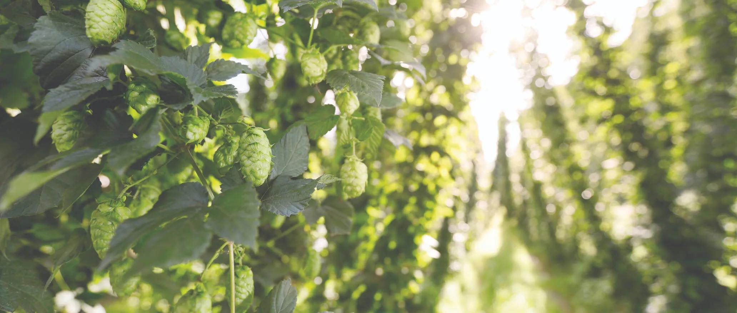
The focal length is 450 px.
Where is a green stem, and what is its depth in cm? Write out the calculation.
Pixel: (200, 175)
Edge pixels: (186, 149), (214, 199)
Size in the image = √((214 − 186)² + (199 − 149)²) = 57 px
Actual size ≈ 4.4 cm
Depth = focal length × actual size / size in the image = 450 × 4.4 / 57 = 34.7 cm
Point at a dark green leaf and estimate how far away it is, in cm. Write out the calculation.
Pixel: (157, 217)
Edge pixels: (99, 266), (202, 186)
Size in the image = √((202 − 99)² + (266 − 186)²) = 130 px
Actual size ≈ 8.6 cm
Depth = focal length × actual size / size in the image = 450 × 8.6 / 130 = 29.8 cm
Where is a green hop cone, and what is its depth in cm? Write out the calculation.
Pixel: (254, 155)
Edge pixels: (252, 127), (256, 185)
Size in the image = √((256 − 252)² + (185 − 127)²) = 58 px
Actual size ≈ 4.5 cm
Depth = focal length × actual size / size in the image = 450 × 4.5 / 58 = 34.9 cm
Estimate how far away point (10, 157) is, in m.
0.356
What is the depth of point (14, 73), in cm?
44.6
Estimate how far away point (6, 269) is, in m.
0.414
